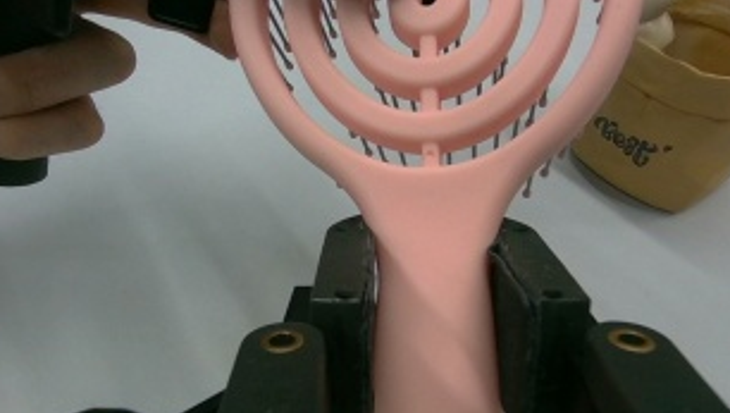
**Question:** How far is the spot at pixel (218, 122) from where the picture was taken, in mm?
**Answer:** Somewhere near 326 millimetres.

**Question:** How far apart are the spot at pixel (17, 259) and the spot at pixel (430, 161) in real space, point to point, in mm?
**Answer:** It's about 250 millimetres.

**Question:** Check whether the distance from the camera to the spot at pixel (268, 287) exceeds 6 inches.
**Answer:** Yes.

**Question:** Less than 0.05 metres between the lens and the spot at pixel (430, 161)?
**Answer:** No.

